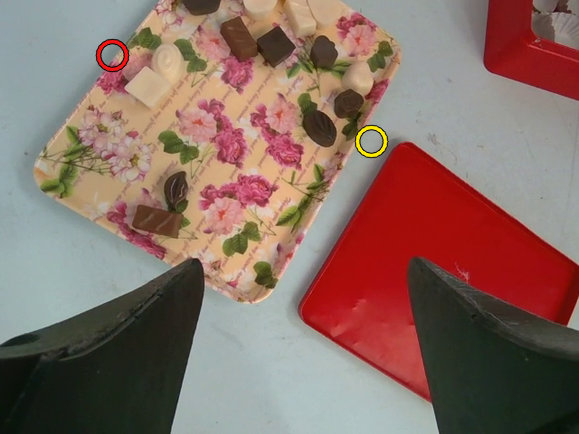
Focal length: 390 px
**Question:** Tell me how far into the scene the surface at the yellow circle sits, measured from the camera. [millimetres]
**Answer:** The camera is 379mm from the surface at the yellow circle.

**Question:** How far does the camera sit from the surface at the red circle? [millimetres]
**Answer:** The surface at the red circle sits about 347mm away.

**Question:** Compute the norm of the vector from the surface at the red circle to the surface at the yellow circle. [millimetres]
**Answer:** It's about 247mm.

